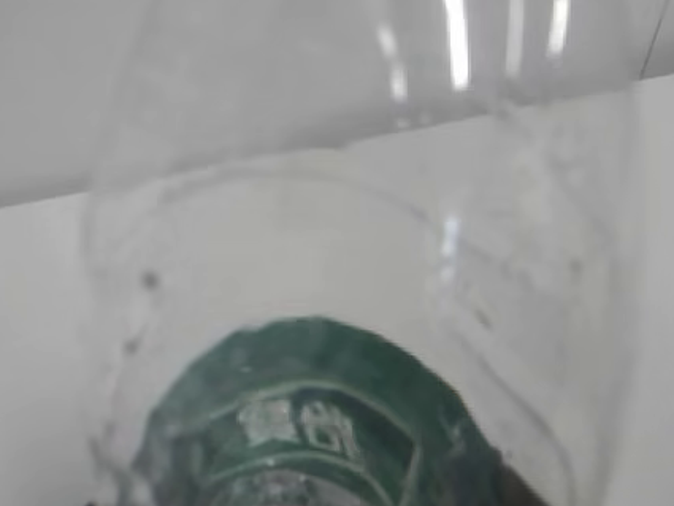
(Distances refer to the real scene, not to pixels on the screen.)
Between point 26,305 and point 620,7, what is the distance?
34.9 cm

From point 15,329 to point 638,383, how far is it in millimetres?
187

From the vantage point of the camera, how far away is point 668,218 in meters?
0.322

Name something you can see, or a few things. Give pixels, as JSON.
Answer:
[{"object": "bottle", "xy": [357, 394]}]

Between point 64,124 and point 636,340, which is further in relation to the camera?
point 64,124

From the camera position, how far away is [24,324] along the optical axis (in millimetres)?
232

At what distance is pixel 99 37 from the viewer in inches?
11.18

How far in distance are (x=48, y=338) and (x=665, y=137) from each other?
0.300 m

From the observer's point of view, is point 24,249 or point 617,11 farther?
point 617,11

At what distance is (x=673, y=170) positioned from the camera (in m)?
0.357

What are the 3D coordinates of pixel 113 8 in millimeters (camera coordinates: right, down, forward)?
(-80, -88, 281)

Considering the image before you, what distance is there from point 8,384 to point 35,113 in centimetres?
11.7

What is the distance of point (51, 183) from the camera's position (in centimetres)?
30.7

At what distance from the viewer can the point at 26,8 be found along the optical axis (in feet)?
0.869

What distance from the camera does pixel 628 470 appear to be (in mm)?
210

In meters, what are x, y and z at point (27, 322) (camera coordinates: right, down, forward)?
(-0.094, 0.021, 0.233)

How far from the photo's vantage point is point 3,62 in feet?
0.888

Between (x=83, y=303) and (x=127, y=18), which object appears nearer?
(x=83, y=303)
